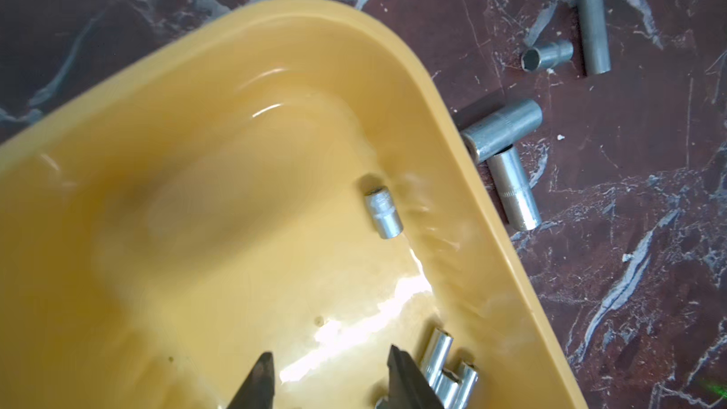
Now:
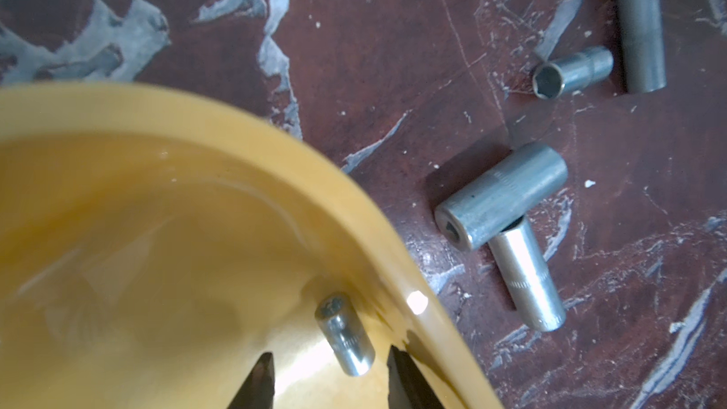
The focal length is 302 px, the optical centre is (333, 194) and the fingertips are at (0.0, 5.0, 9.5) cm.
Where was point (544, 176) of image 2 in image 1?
[528, 118]
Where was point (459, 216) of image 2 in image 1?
[471, 136]
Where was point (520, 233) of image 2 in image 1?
[510, 155]
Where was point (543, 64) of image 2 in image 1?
[528, 49]
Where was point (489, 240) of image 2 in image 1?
[490, 157]
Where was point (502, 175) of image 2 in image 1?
[500, 114]
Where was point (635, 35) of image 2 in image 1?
[589, 35]
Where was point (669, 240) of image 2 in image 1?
[619, 187]
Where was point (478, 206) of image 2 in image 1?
[483, 131]
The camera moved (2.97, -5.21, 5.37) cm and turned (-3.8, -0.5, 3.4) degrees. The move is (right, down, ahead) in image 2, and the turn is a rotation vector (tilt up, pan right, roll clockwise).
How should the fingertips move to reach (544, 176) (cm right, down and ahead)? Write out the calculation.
In image 1: (528, 118)
Lens distortion: small
Without the rotation = (528, 118) rotated by (3.8, 0.5, -3.4) degrees = (530, 84)
Disparity in y = 84 - 176 = -92 px
Pixels from centre = 84 - 194 = -110 px
Depth = (focal length * move down - pixels from centre * move ahead) / disparity = (302 * (-5.21) - (-110) * 5.37) / (-92) = (-1573.42 - (-590.7)) / (-92) = -982.72 / (-92) = 10.7 cm
Right of the camera = (x - centre x) * depth / focal length = (544 - 333) * 10.7 / 302 = 7.5 cm
Down from the camera = (y - centre y) * depth / focal length = (176 - 194) * 10.7 / 302 = -0.6 cm
From the fingertips = (right, down, depth) - fingertips = (7.5, -0.6, 10.7) - (0.0, 5.0, 9.5) = (7.5, -5.6, 1.2) cm
Between the fingers? no
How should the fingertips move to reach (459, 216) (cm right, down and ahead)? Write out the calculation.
In image 1: (471, 136)
Lens distortion: small
Without the rotation = (471, 136) rotated by (3.8, 0.5, -3.4) degrees = (472, 106)
Disparity in y = 106 - 216 = -110 px
Pixels from centre = 106 - 194 = -88 px
Depth = (focal length * move down - pixels from centre * move ahead) / disparity = (302 * (-5.21) - (-88) * 5.37) / (-110) = (-1573.42 - (-472.56)) / (-110) = -1100.86 / (-110) = 10.0 cm
Right of the camera = (x - centre x) * depth / focal length = (459 - 333) * 10.0 / 302 = 4.2 cm
Down from the camera = (y - centre y) * depth / focal length = (216 - 194) * 10.0 / 302 = 0.7 cm
From the fingertips = (right, down, depth) - fingertips = (4.2, 0.7, 10.0) - (0.0, 5.0, 9.5) = (4.2, -4.3, 0.5) cm
Between the fingers? no
